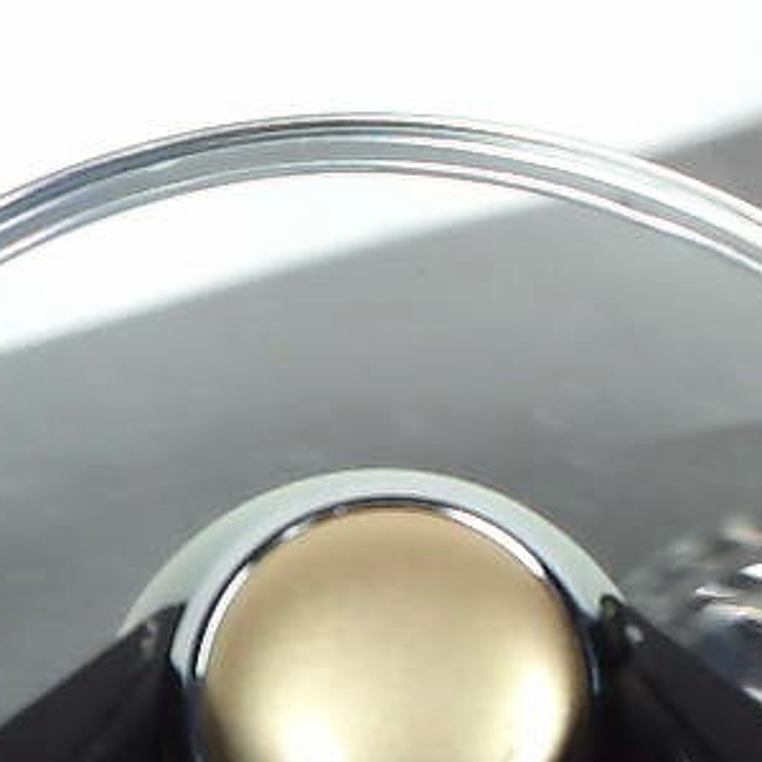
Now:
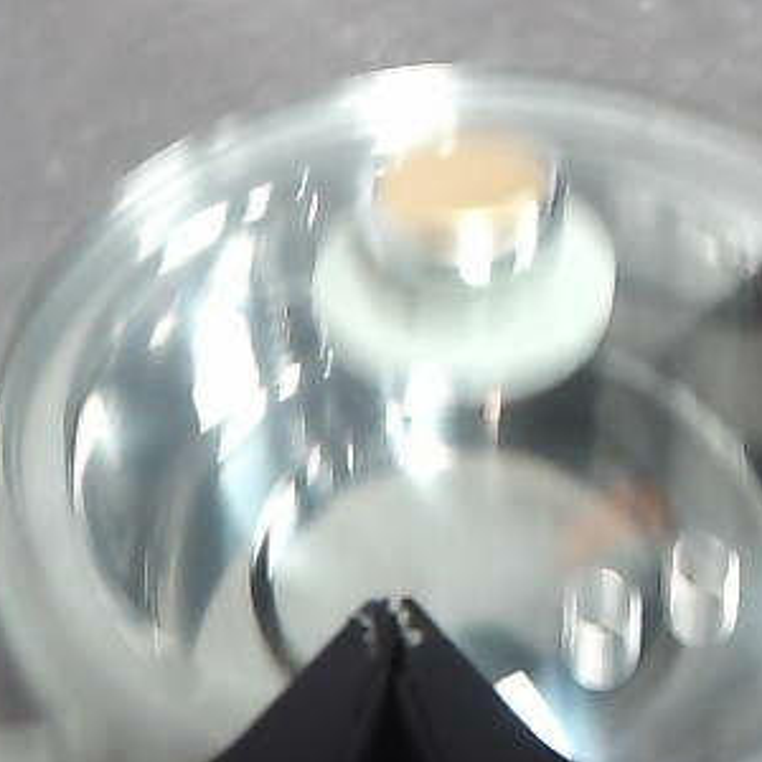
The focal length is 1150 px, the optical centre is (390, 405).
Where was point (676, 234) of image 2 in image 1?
out of view
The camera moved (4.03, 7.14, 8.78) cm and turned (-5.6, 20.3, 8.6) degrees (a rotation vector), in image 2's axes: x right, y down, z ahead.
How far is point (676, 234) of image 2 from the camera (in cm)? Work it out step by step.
Match in image 1: out of view, so can't triangulate
Depth by eye ≈ 35.5 cm
